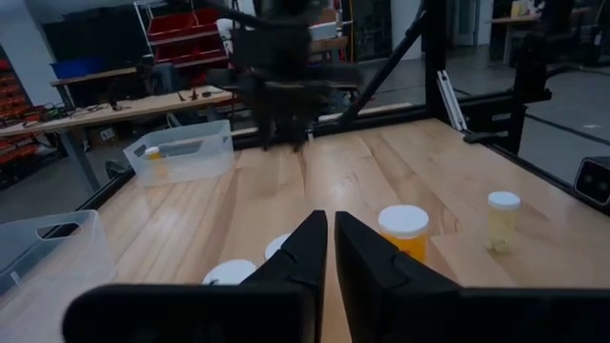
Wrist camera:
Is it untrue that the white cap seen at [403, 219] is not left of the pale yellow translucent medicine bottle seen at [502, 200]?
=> yes
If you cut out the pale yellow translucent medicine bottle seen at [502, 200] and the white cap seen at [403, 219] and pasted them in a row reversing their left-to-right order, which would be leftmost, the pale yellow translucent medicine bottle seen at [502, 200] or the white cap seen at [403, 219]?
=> the pale yellow translucent medicine bottle
